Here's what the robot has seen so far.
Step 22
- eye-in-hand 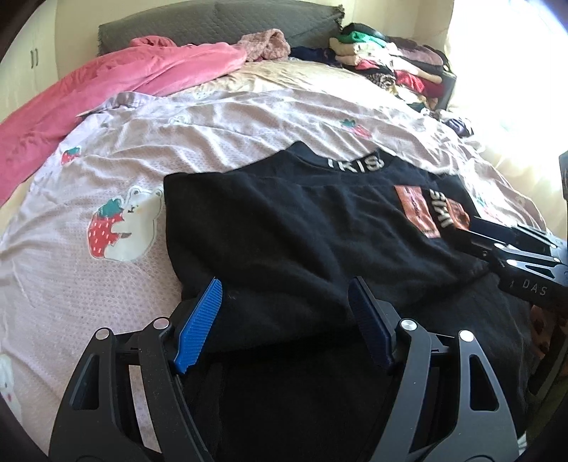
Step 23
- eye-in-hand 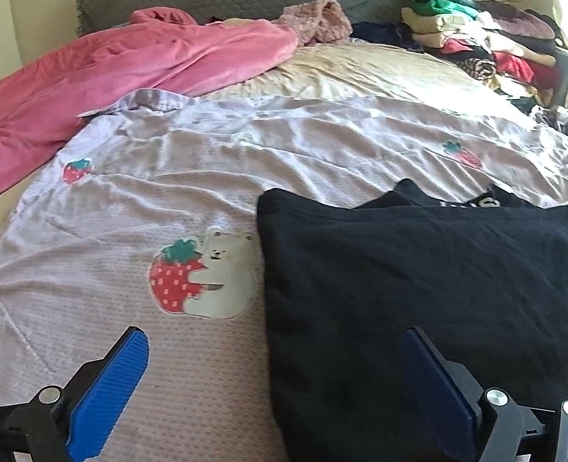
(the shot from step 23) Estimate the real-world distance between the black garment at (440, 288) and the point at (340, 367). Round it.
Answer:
The distance from the black garment at (440, 288) to the point at (340, 367) is 9 cm.
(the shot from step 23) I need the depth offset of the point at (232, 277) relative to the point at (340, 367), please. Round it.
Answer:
Relative to the camera, the point at (232, 277) is deeper than the point at (340, 367) by 8 cm.
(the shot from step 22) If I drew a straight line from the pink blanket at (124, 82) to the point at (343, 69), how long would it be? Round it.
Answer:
distance from the pink blanket at (124, 82) to the point at (343, 69) is roughly 138 cm
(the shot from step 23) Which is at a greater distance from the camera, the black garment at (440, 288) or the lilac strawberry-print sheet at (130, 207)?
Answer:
Of the pair the black garment at (440, 288) and the lilac strawberry-print sheet at (130, 207), the one farther out is the lilac strawberry-print sheet.
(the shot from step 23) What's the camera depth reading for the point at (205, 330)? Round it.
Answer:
The estimated depth of the point at (205, 330) from the camera is 20 cm.
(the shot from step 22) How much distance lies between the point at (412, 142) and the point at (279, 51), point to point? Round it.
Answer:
The straight-line distance between the point at (412, 142) and the point at (279, 51) is 132 cm.
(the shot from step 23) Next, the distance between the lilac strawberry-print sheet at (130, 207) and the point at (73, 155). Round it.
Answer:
The point at (73, 155) lies at a distance from the lilac strawberry-print sheet at (130, 207) of about 24 cm.
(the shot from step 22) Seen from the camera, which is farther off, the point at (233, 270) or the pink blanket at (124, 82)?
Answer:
Of the point at (233, 270) and the pink blanket at (124, 82), the camera is farther from the pink blanket at (124, 82).
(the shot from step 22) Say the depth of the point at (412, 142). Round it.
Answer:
Seen from the camera, the point at (412, 142) lies at a depth of 34 cm.
